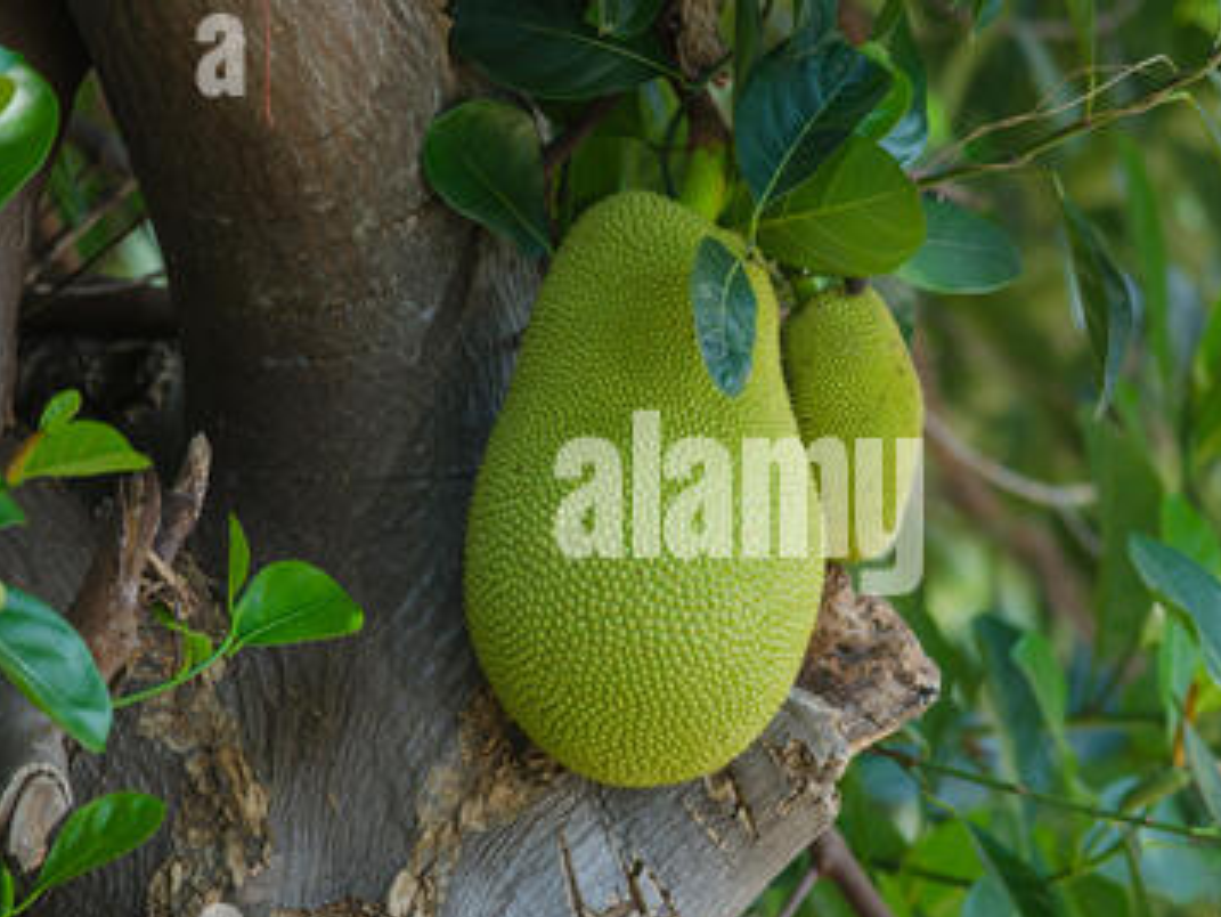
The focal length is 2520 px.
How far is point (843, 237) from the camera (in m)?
1.565
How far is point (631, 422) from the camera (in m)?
1.505
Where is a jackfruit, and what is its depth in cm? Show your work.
Location: (589, 535)
Edges: (631, 193), (644, 781)
Size in the image = √((644 - 631)² + (781 - 193)²) = 588 px
Real size ≈ 35.0 cm
Depth = focal length · real size / size in the image = 2520 · 35.0 / 588 = 150.0 cm
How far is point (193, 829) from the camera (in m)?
1.560
